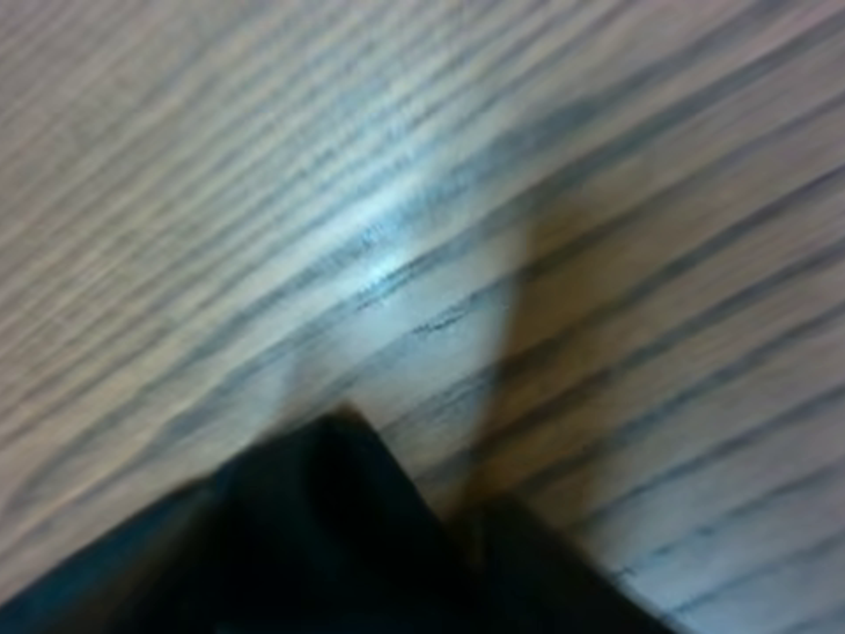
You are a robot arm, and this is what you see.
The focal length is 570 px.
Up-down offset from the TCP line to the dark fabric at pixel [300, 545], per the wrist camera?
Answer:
Target offset 10 millimeters down.
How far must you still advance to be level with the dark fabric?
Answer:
The dark fabric is 5 millimeters ahead.
